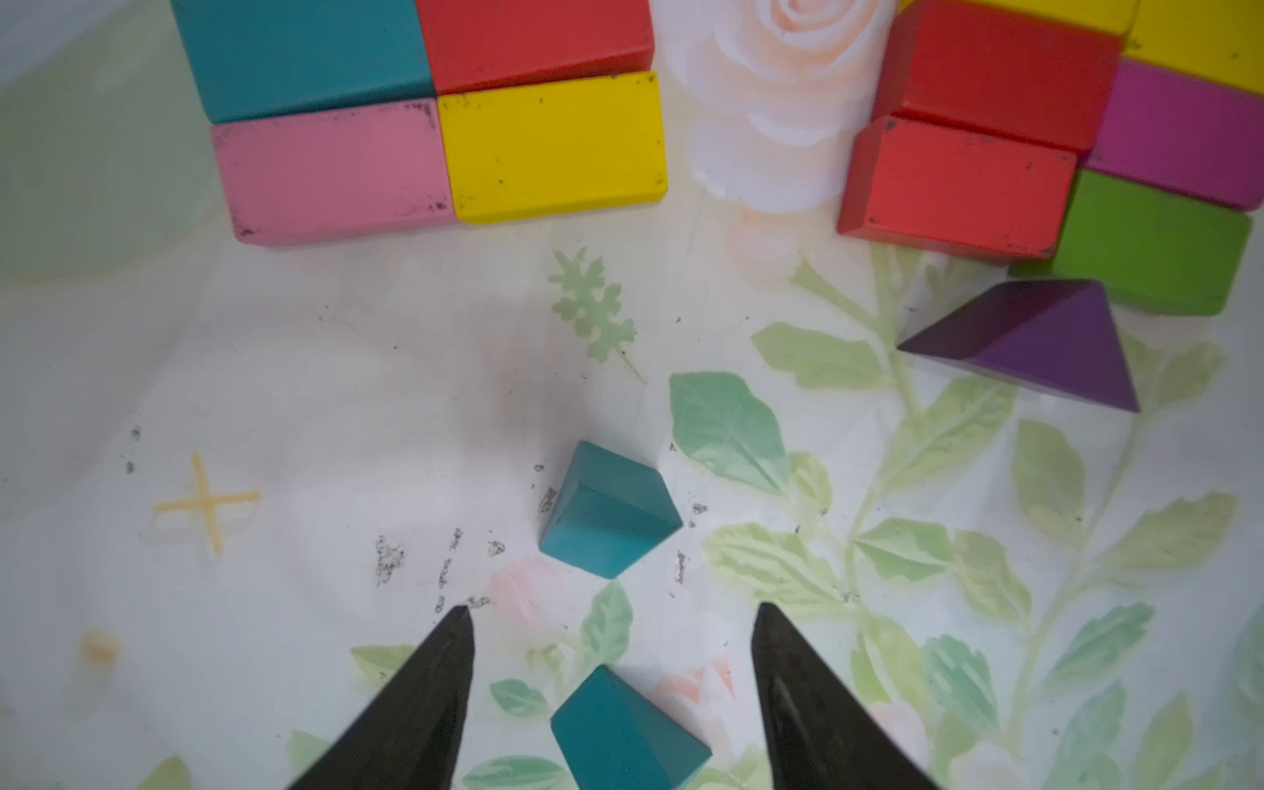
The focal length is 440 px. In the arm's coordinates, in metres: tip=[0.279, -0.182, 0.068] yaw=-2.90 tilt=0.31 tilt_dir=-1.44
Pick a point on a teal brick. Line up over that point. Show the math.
Teal brick: pixel (616, 514)
Spot straight below the gripper: (614, 541)
Offset right in the picture: about 0.000 m
Offset up in the picture: about 0.010 m
Picture right, in the arm's axes = (cos(yaw), sin(yaw)) = (cos(-2.90), sin(-2.90)) = (-0.971, -0.239)
Picture up, in the arm's axes = (-sin(yaw), cos(yaw)) = (0.239, -0.971)
Move = offset right * picture right + offset up * picture up = 0.000 * (-0.971, -0.239) + 0.010 * (0.239, -0.971) = (0.002, -0.010) m
New position = tip + move = (0.279, -0.182) + (0.002, -0.010) = (0.281, -0.192) m
Distance to move = sqrt(0.002^2 + (-0.010)^2) = 0.010 m
Lined up before moving (within 0.02 m)? 0.010 < 0.02, so yes
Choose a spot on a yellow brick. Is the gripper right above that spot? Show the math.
Yellow brick: pixel (550, 149)
Spot straight below the gripper: (614, 541)
Offset right in the picture: about -0.016 m
Offset up in the picture: about 0.105 m
Picture right, in the arm's axes = (cos(yaw), sin(yaw)) = (cos(-2.90), sin(-2.90)) = (-0.971, -0.239)
Picture up, in the arm's axes = (-sin(yaw), cos(yaw)) = (0.239, -0.971)
Move = offset right * picture right + offset up * picture up = -0.016 * (-0.971, -0.239) + 0.105 * (0.239, -0.971) = (0.041, -0.098) m
New position = tip + move = (0.279, -0.182) + (0.041, -0.098) = (0.320, -0.280) m
Distance to move = sqrt(0.041^2 + (-0.098)^2) = 0.106 m
Lined up (within 0.02 m)? 0.106 >= 0.02, so no
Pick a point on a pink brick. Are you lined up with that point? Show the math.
Pink brick: pixel (336, 174)
Spot straight below the gripper: (614, 541)
Offset right in the picture: about -0.075 m
Offset up in the picture: about 0.099 m
Picture right, in the arm's axes = (cos(yaw), sin(yaw)) = (cos(-2.90), sin(-2.90)) = (-0.971, -0.239)
Picture up, in the arm's axes = (-sin(yaw), cos(yaw)) = (0.239, -0.971)
Move = offset right * picture right + offset up * picture up = -0.075 * (-0.971, -0.239) + 0.099 * (0.239, -0.971) = (0.096, -0.078) m
New position = tip + move = (0.279, -0.182) + (0.096, -0.078) = (0.375, -0.260) m
Distance to move = sqrt(0.096^2 + (-0.078)^2) = 0.124 m
Lined up (within 0.02 m)? 0.124 >= 0.02, so no
